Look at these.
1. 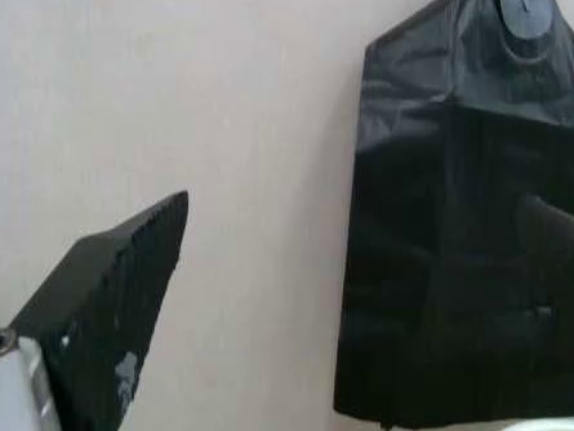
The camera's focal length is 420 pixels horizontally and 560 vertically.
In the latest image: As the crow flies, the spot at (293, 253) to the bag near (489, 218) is 20.5 cm.
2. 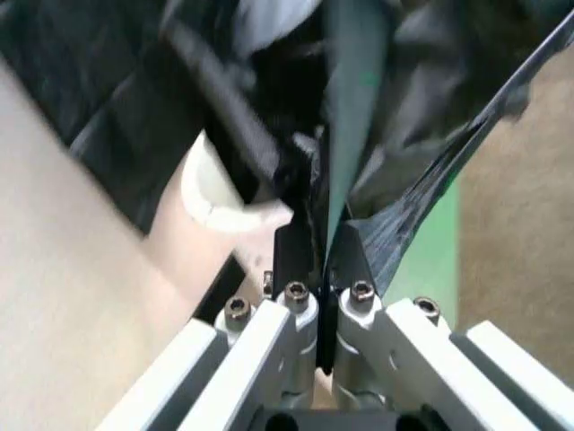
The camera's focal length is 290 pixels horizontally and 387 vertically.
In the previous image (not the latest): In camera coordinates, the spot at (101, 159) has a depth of 43.9 cm.
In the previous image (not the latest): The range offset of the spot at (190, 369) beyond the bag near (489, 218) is 9.0 cm.
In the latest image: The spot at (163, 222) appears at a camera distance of 44.4 cm.
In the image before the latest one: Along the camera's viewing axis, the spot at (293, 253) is 46.9 cm out.
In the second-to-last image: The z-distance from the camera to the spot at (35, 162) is 43.5 cm.
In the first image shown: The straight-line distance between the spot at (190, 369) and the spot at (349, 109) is 28.0 cm.
